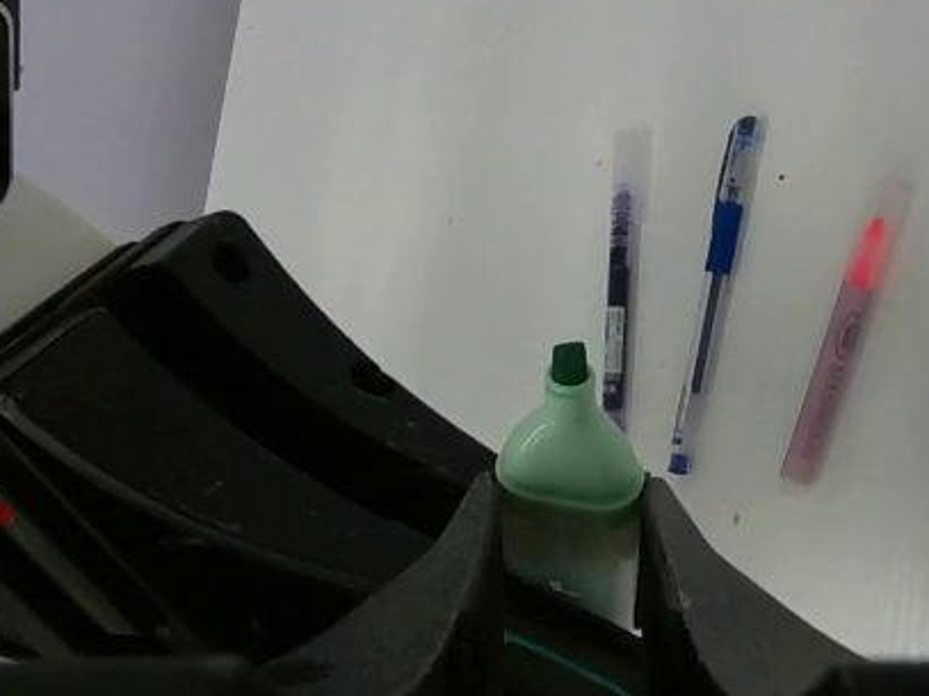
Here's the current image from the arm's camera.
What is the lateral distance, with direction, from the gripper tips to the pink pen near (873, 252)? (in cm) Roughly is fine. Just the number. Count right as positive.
11
